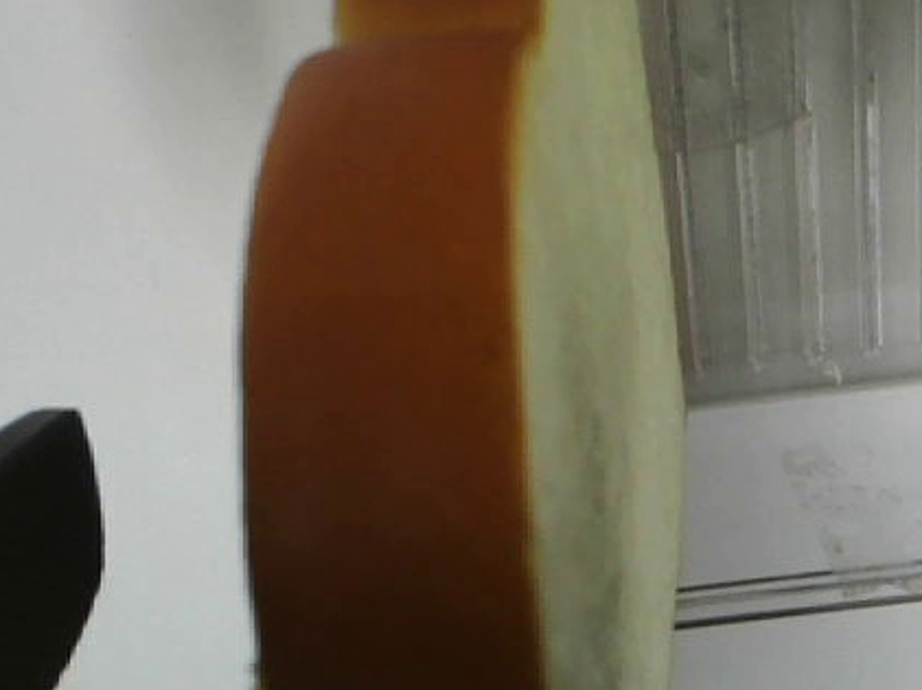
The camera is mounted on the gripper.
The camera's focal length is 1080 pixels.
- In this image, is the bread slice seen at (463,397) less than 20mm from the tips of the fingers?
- No
